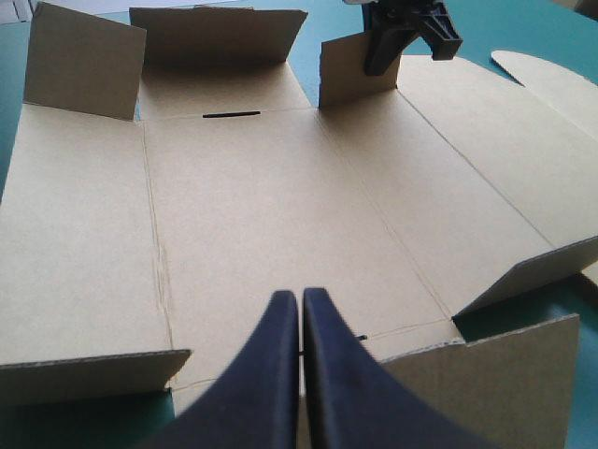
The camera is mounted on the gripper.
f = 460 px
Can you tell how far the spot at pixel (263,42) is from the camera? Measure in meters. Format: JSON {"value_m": 0.545}
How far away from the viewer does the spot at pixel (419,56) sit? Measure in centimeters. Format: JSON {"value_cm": 64.3}
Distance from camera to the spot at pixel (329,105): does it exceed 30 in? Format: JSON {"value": false}
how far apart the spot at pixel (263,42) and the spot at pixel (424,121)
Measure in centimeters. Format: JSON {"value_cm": 20.8}
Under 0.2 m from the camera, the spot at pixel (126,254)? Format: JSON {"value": false}
